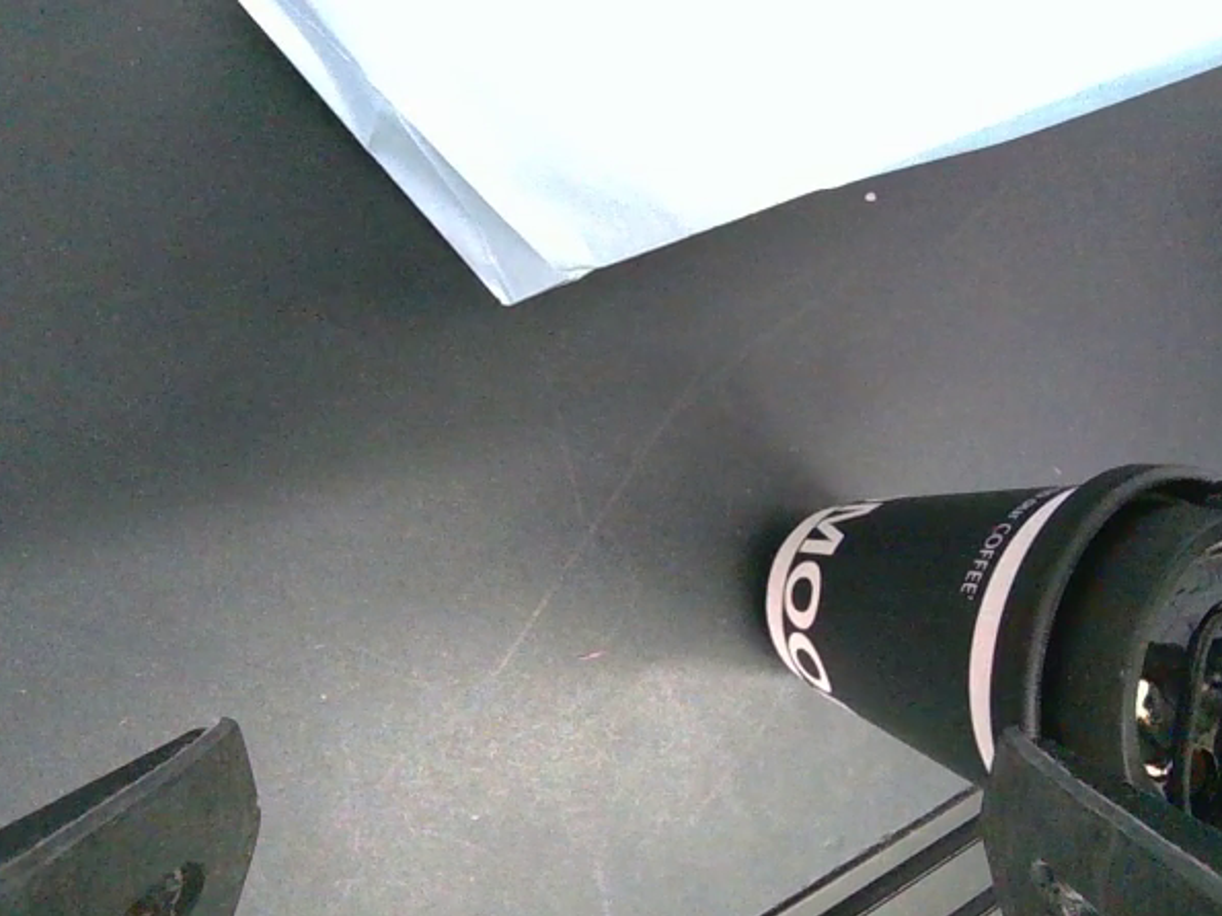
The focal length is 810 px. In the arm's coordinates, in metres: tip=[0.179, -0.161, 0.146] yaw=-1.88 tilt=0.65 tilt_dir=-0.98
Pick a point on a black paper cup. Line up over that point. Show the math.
Black paper cup: pixel (912, 606)
Where the gripper would land: (406, 638)
Gap right in the picture ~ 0.101 m
Gap up in the picture ~ 0.012 m
Picture right, in the arm's axes = (cos(yaw), sin(yaw)) = (cos(-1.88), sin(-1.88)) = (-0.304, -0.953)
Picture up, in the arm's axes = (-sin(yaw), cos(yaw)) = (0.953, -0.304)
Move = gap right * picture right + gap up * picture up = 0.101 * (-0.304, -0.953) + 0.012 * (0.953, -0.304) = (-0.019, -0.100) m
Target = tip + move = (0.179, -0.161) + (-0.019, -0.100) = (0.160, -0.261) m
Distance to move = sqrt((-0.019)**2 + (-0.100)**2) = 0.102 m
Lined up to begin with (within 0.02 m)? 0.102 >= 0.02, so no
